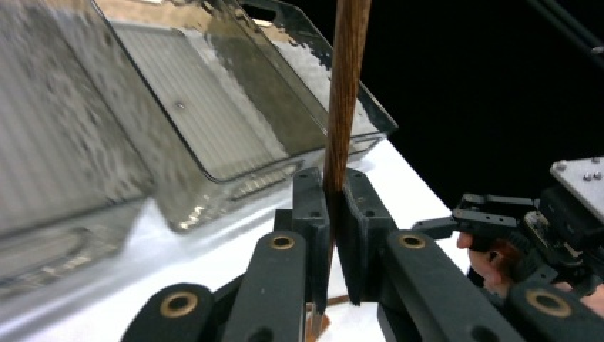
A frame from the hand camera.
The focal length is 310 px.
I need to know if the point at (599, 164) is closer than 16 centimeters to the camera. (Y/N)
N
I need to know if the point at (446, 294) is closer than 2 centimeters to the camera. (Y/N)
N
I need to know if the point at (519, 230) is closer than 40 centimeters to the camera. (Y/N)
Y
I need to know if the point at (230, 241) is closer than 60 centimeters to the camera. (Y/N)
Y
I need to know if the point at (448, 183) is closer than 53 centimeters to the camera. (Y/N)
N
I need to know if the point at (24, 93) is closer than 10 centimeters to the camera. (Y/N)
N
